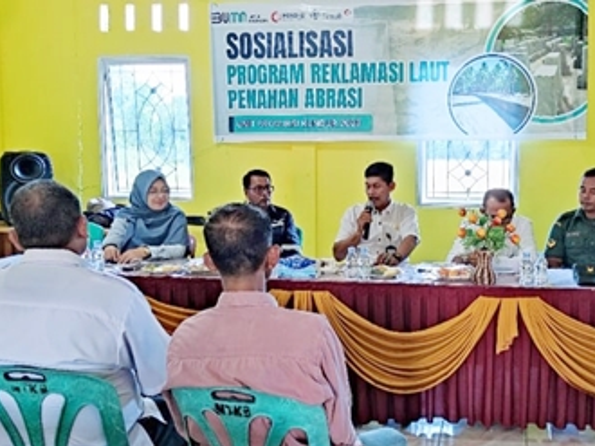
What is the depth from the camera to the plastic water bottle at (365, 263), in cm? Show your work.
Edge pixels: (366, 247), (366, 279)
Actual size across the view ≈ 14.6 cm
Apparent size = 279 − 247 = 32 px
Focal length ≈ 790 px
Depth = focal length × actual size / apparent size = 790 × 14.6 / 32 = 360.4 cm
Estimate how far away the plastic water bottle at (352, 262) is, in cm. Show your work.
Edge pixels: (353, 246), (351, 278)
Actual size across the view ≈ 14.7 cm
Apparent size = √((353 − 351)² + (278 − 246)²) = 32 px
Depth = focal length × actual size / apparent size = 790 × 14.7 / 32 = 362.9 cm
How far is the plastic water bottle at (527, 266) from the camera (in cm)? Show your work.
Edge pixels: (528, 250), (525, 285)
Actual size across the view ≈ 15.3 cm
Apparent size = √((528 − 525)² + (285 − 250)²) = 35 px
Depth = focal length × actual size / apparent size = 790 × 15.3 / 35 = 345.3 cm
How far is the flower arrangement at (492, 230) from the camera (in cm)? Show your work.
Edge pixels: (457, 235), (520, 235)
Actual size across the view ≈ 26.8 cm
Apparent size = 520 − 457 = 63 px
Depth = focal length × actual size / apparent size = 790 × 26.8 / 63 = 336.1 cm
